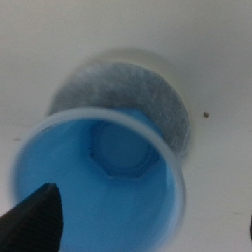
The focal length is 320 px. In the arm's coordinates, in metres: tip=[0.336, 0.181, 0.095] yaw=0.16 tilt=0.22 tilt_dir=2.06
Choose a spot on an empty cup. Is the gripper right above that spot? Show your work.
Empty cup: at (100, 178)
Where the gripper would land: (157, 161)
Gap right in the image ≈ -0.035 m
Gap up in the image ≈ -0.011 m
Image right, in the arm's axes = (cos(yaw), sin(yaw)) = (cos(0.16), sin(0.16)) = (0.987, 0.159)
Image up, in the arm's axes = (-sin(yaw), cos(yaw)) = (-0.159, 0.987)
Move = gap right · image right + gap up · image up = -0.035 · (0.987, 0.159) + (-0.011) · (-0.159, 0.987) = (-0.033, -0.016) m
Goal = tip + move = (0.336, 0.181) + (-0.033, -0.016) = (0.303, 0.165) m
Distance to move = √((-0.033)² + (-0.016)²) = 0.037 m
Lined up (within 0.02 m)? 0.037 ≥ 0.02, so no
